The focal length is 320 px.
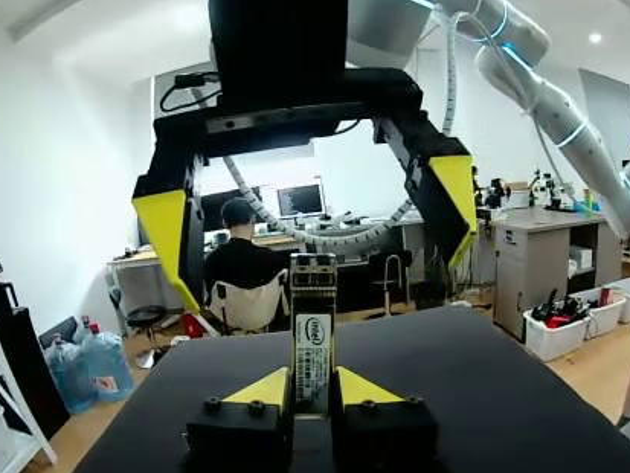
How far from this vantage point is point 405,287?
2463 mm

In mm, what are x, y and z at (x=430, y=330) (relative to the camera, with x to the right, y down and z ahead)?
(232, 186, 593)

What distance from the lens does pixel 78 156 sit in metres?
2.148

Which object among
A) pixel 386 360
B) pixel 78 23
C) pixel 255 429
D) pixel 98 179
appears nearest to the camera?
pixel 255 429

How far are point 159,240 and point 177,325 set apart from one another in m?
3.031

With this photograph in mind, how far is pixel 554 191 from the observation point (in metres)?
2.368

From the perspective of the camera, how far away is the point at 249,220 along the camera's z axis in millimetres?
1763

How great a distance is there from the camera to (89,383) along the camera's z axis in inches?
57.08

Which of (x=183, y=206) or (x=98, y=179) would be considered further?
(x=98, y=179)

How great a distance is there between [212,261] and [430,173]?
1.713 m

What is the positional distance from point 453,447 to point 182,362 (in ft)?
1.692

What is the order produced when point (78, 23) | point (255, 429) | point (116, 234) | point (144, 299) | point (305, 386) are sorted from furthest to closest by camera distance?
1. point (144, 299)
2. point (116, 234)
3. point (78, 23)
4. point (305, 386)
5. point (255, 429)

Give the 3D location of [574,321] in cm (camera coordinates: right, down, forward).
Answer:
(151.8, 47.3, 137.2)

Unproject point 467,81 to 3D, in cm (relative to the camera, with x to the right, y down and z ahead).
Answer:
(158.8, -162.9, 280.3)

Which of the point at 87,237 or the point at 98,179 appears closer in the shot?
the point at 87,237

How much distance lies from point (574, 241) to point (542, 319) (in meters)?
0.782

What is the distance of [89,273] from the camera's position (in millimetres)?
2161

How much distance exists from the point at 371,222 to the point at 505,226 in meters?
1.132

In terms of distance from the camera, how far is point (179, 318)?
2882 mm

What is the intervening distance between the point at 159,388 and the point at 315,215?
239.4cm

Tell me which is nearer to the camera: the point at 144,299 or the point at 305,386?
the point at 305,386

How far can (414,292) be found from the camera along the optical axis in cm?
259.3

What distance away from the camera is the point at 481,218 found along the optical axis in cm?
206.1
